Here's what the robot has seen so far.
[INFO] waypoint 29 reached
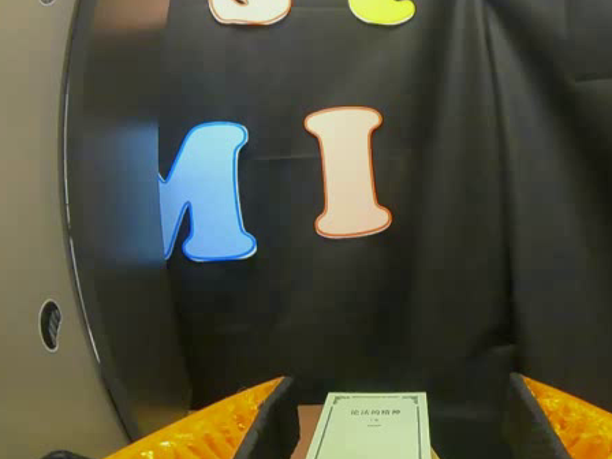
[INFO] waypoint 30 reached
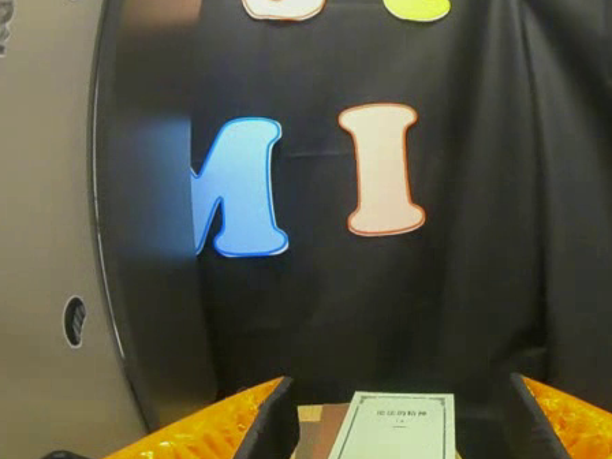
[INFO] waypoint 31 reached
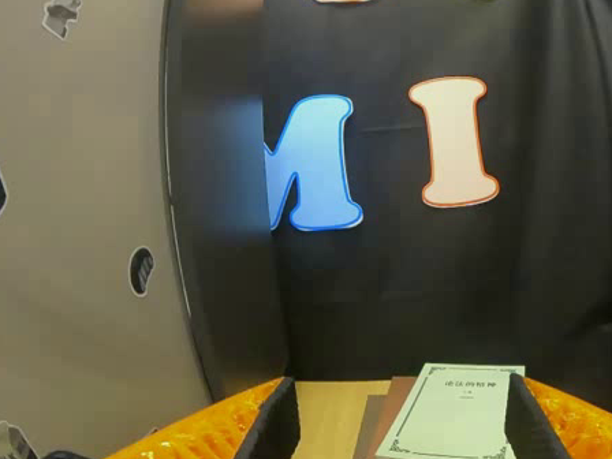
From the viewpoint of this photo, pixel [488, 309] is 868 mm away.
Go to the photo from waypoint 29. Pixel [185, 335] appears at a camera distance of 893 mm.
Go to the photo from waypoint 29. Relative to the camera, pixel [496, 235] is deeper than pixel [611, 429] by 767 mm.
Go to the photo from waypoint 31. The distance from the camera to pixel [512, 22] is 786 mm.
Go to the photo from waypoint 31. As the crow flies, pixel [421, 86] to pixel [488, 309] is 564 mm.
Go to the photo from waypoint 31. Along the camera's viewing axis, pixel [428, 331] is 902 mm out.
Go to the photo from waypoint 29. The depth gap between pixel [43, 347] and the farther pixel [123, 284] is 187 mm.
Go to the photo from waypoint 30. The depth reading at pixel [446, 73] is 861 mm.
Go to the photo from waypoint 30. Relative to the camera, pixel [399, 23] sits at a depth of 861 mm.
